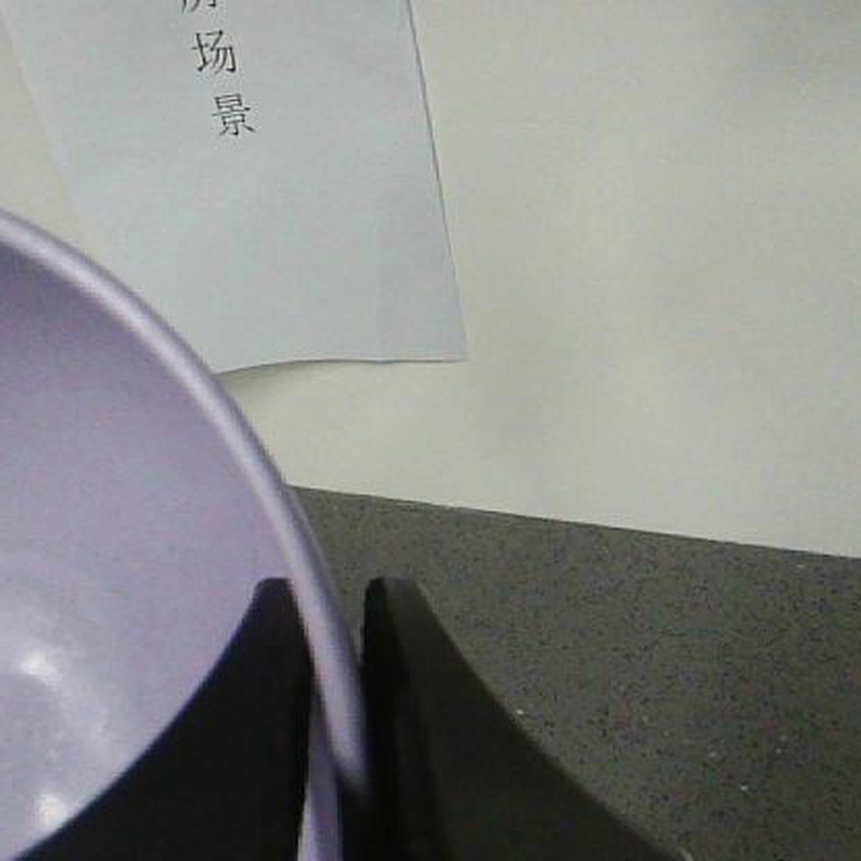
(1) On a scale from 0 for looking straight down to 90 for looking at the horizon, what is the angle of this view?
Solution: Approximately 56°.
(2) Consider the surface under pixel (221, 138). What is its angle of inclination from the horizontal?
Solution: Approximately 81°.
